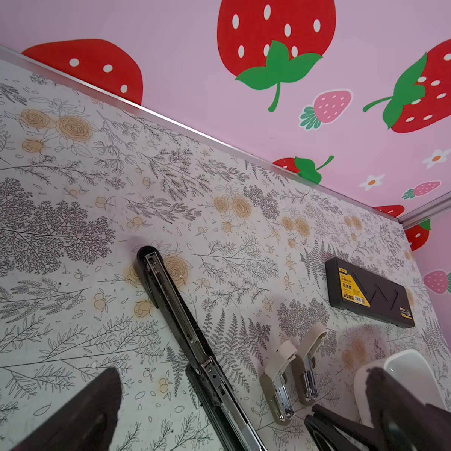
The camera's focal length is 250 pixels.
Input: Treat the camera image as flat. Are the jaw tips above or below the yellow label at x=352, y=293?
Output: below
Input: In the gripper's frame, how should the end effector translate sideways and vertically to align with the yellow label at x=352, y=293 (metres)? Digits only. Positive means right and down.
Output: [0.208, 0.219]
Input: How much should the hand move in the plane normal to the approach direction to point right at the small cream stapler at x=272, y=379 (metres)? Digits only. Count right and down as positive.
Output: [0.036, 0.208]
